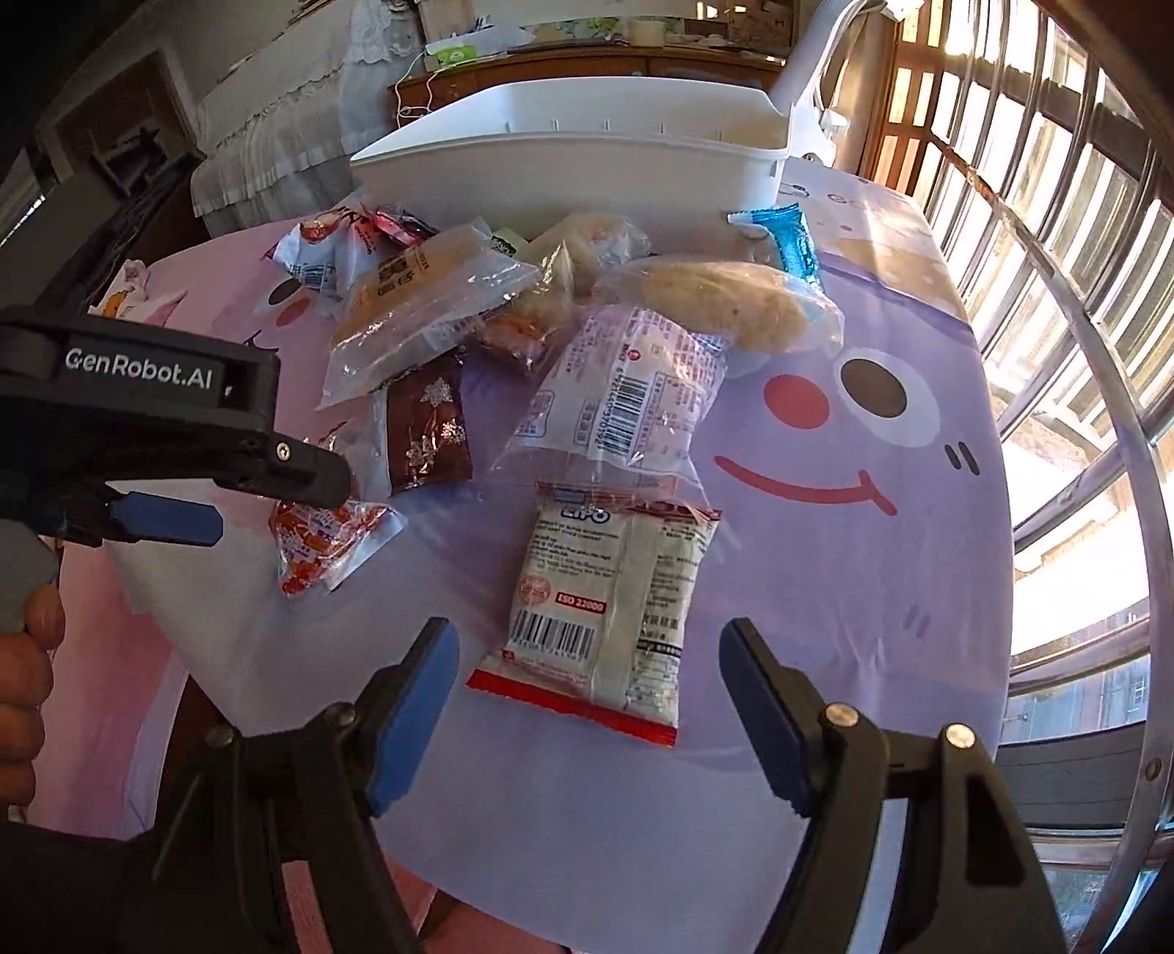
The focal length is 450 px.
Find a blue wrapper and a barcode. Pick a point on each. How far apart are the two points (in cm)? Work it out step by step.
Blue wrapper: at (784, 223), depth ≈ 19.1 cm
Barcode: at (536, 630), depth ≈ 13.9 cm
Offset in the image plane ≈ 22.8 cm
Depth offset = 19.1 − 13.9 = 5.2 cm
Distance = √(offset in the image plane² + depth offset²) = √(22.8² + 5.2²) = 23.4 cm
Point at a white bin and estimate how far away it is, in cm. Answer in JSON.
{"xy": [670, 153], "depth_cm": 17.6}
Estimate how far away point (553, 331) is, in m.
0.197
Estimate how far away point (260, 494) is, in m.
0.102
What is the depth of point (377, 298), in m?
0.171
